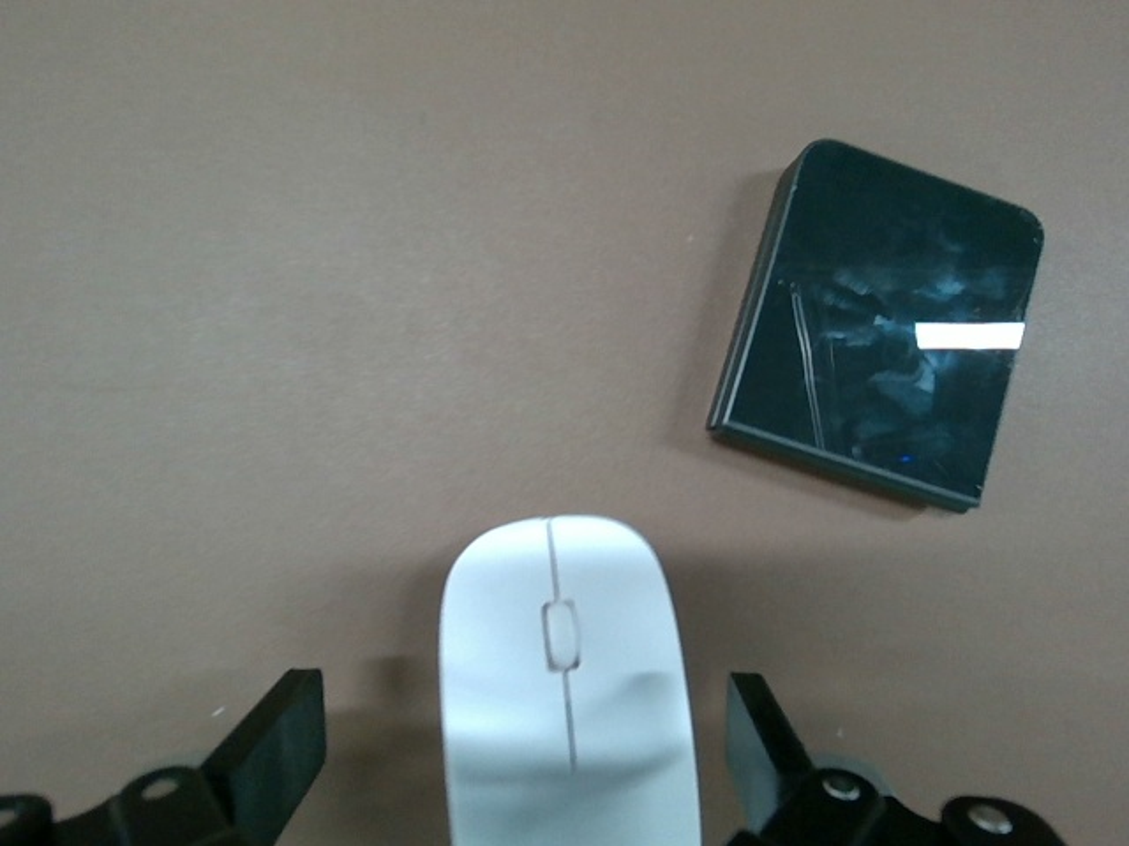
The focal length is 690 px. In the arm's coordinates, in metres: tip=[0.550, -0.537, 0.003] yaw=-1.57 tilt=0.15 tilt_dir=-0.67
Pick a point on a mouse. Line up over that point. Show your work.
Mouse: pixel (561, 674)
Going straight down, the gripper lands at: (527, 688)
Error right in the image: about 0.008 m
Error up in the image: about 0.007 m
Image right, in the arm's axes = (cos(yaw), sin(yaw)) = (cos(-1.57), sin(-1.57)) = (0.001, -1.000)
Image up, in the arm's axes = (-sin(yaw), cos(yaw)) = (1.000, 0.001)
Move = error right * image right + error up * image up = 0.008 * (0.001, -1.000) + 0.007 * (1.000, 0.001) = (0.007, -0.008) m
Goal = tip + move = (0.550, -0.537) + (0.007, -0.008) = (0.557, -0.545) m
Distance to move = sqrt(0.007^2 + (-0.008)^2) = 0.011 m
Lined up to begin with (within 0.02 m)? 0.011 < 0.02, so yes
